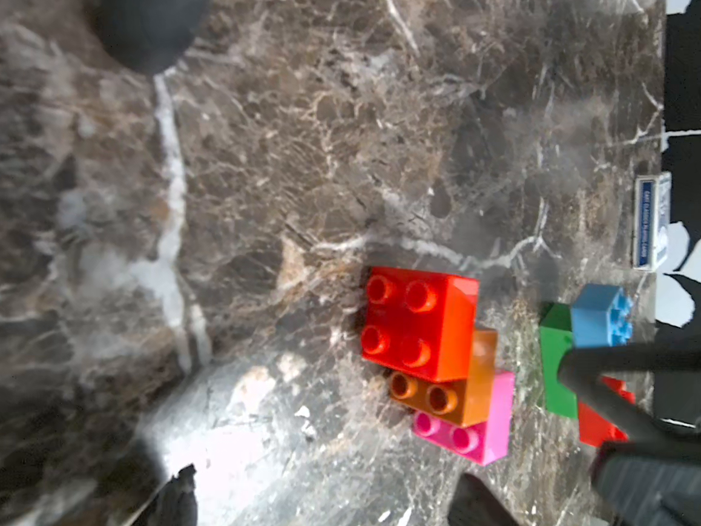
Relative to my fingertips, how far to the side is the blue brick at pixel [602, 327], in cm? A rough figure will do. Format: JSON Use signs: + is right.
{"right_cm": 17}

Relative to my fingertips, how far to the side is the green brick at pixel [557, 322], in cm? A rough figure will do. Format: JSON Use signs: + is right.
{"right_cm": 16}

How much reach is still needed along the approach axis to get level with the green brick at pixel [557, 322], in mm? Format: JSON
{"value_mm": 156}

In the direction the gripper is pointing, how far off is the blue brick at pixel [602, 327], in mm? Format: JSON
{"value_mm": 133}

